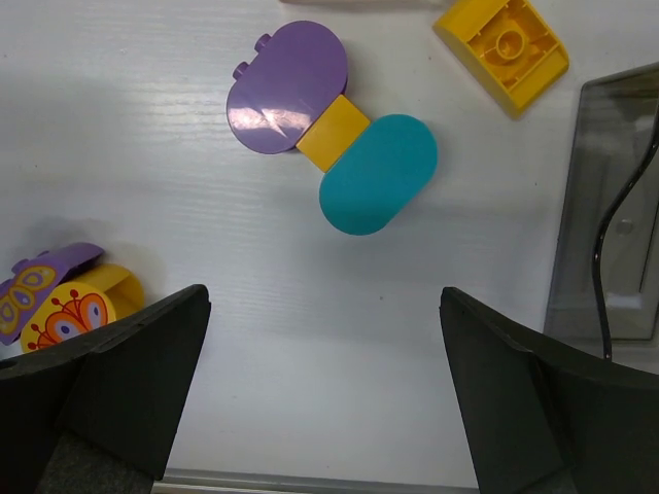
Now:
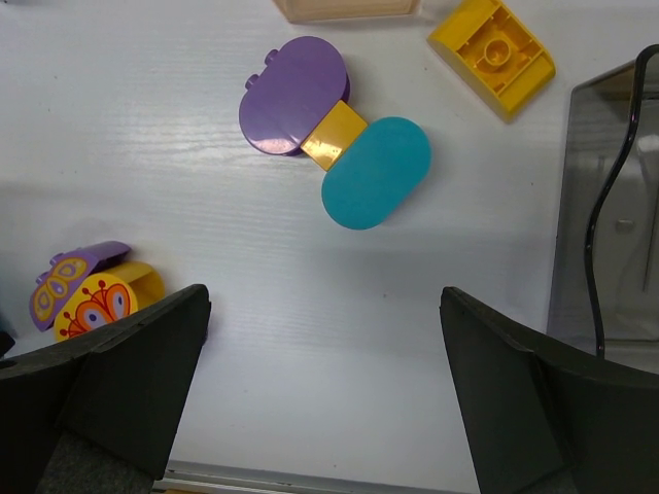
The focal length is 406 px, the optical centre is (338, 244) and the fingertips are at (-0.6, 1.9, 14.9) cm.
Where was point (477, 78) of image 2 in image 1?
[487, 72]
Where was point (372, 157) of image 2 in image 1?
[375, 158]
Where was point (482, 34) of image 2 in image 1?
[493, 22]
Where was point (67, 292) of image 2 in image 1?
[34, 303]
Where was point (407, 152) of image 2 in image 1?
[412, 154]
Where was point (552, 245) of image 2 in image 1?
[553, 246]
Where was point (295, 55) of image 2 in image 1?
[290, 42]
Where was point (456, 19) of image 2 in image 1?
[467, 5]
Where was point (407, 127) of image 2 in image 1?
[413, 126]
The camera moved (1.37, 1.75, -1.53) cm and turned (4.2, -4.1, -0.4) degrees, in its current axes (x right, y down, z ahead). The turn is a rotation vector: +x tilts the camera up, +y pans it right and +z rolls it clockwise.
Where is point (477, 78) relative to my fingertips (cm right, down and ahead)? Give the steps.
In image 1: (487, 72)
Lens distortion: small
With the camera's turn undone = (487, 72) rotated by (-4.2, 4.1, 0.4) degrees = (517, 103)
Disparity in x = 517 - 477 = 40 px
Pixels from centre = 517 - 338 = 179 px
Depth = (focal length · move right - pixels from centre · move ahead) / disparity = (406 · 1.37 - 179 · (-1.53)) / 40 = (556.22 - (-273.87)) / 40 = 830.09 / 40 = 20.8 cm
Right of the camera = (x - centre x) · depth / focal length = (477 - 338) · 20.8 / 406 = 7.1 cm
Down from the camera = (y - centre y) · depth / focal length = (78 - 244) · 20.8 / 406 = -8.5 cm
From the fingertips = (right, down, depth) - fingertips = (7.1, -8.5, 20.8) - (-0.6, 1.9, 14.9) = (7.7, -10.4, 5.9) cm
Between the fingers? no
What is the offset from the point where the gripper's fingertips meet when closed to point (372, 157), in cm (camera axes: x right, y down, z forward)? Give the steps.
In image 1: (375, 158)
Lens distortion: small
With the camera's turn undone = (375, 158) rotated by (-4.2, 4.1, 0.4) degrees = (404, 188)
Disparity in x = 404 - 372 = 32 px
Pixels from centre = 404 - 338 = 66 px
Depth = (focal length · move right - pixels from centre · move ahead) / disparity = (406 · 1.37 - 66 · (-1.53)) / 32 = (556.22 - (-100.98)) / 32 = 657.2 / 32 = 20.5 cm
Right of the camera = (x - centre x) · depth / focal length = (372 - 338) · 20.5 / 406 = 1.7 cm
Down from the camera = (y - centre y) · depth / focal length = (157 - 244) · 20.5 / 406 = -4.4 cm
From the fingertips = (right, down, depth) - fingertips = (1.7, -4.4, 20.5) - (-0.6, 1.9, 14.9) = (2.3, -6.3, 5.6) cm
Between the fingers? no
